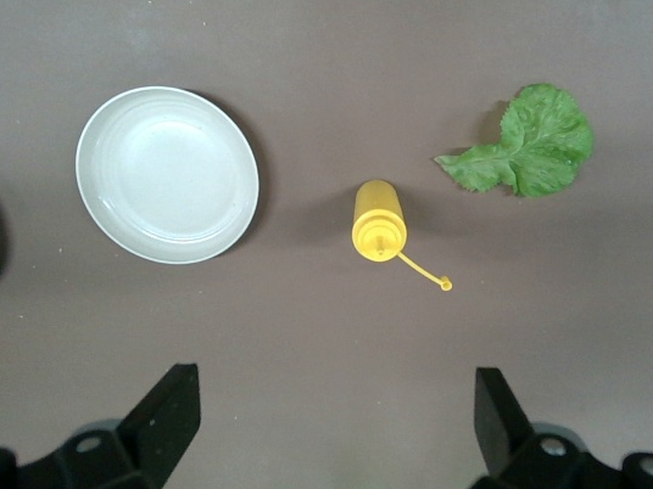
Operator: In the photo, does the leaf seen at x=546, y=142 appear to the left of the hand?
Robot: no
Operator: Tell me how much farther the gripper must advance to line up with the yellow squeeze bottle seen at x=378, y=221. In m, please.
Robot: 0.240 m
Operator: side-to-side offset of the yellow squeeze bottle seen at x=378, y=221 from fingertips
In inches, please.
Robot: right 0.7 in
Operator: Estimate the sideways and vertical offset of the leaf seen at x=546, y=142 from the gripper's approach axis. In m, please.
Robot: right 0.205 m, up 0.088 m
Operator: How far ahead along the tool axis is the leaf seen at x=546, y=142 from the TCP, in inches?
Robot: 14.3 in
